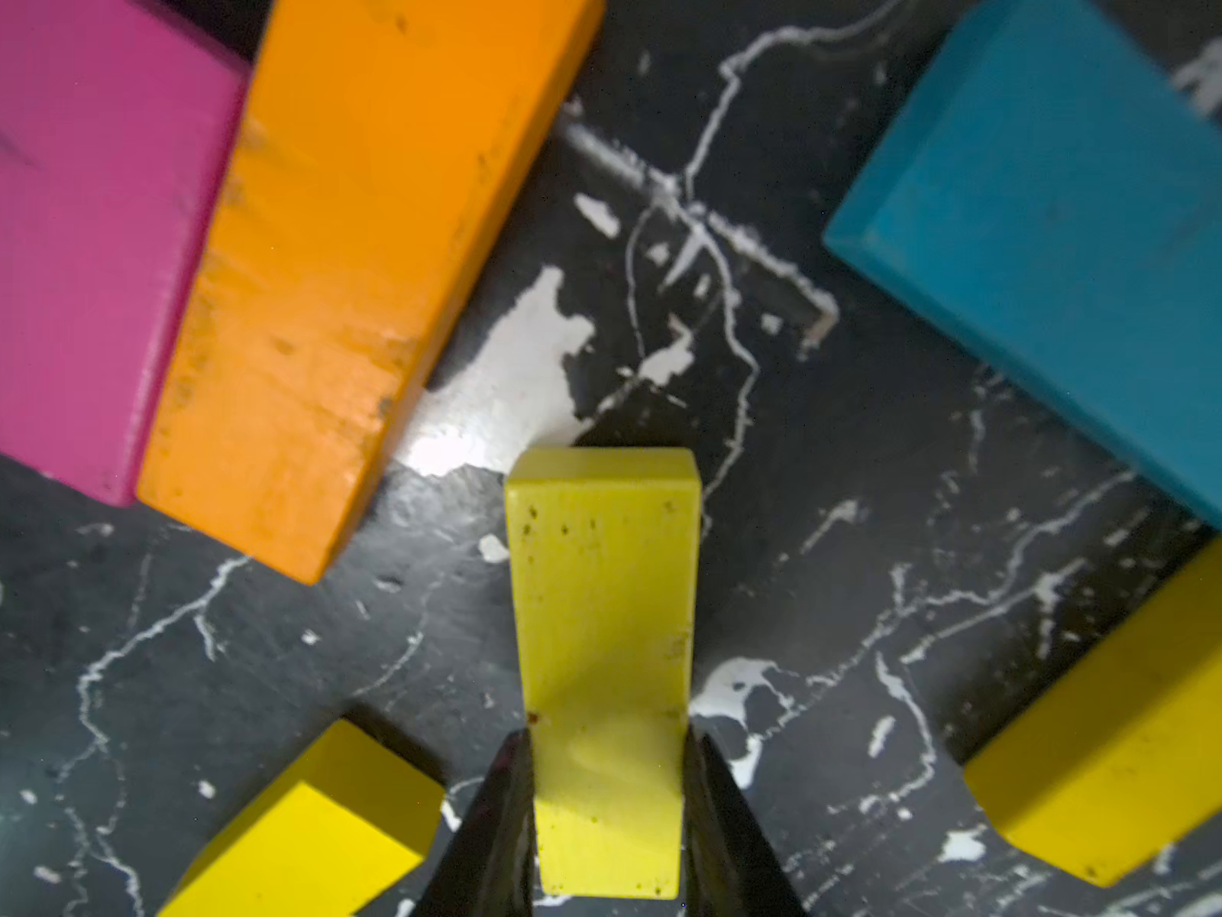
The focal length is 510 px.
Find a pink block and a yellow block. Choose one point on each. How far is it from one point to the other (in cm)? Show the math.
Pink block: pixel (88, 97), depth ≈ 5.7 cm
Yellow block: pixel (602, 507), depth ≈ 7.3 cm
Offset across the image ≈ 7.2 cm
Depth offset = 7.3 − 5.7 = 1.6 cm
Distance = √(offset across the image² + depth offset²) = √(7.2² + 1.6²) = 7.4 cm
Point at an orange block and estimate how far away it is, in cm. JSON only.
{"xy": [404, 97], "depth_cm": 5.8}
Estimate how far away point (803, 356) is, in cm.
8.2
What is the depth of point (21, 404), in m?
0.07
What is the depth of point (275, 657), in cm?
10.5
